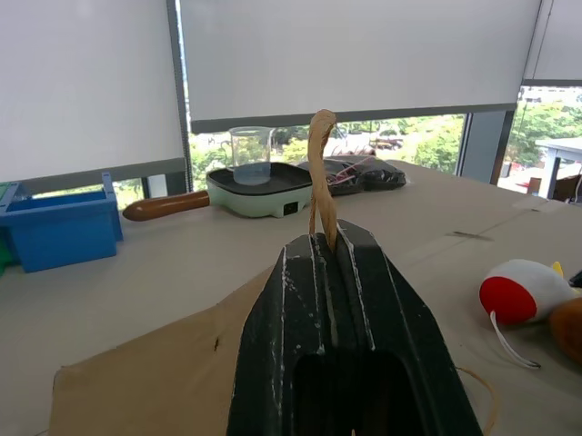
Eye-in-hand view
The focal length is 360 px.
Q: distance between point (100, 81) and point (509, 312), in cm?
approx. 71cm
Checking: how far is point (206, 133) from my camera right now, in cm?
approx. 78cm
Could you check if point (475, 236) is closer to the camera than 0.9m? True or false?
true
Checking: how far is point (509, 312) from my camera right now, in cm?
approx. 32cm
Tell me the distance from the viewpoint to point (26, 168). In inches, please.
approx. 24in
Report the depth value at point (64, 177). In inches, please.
approx. 26in
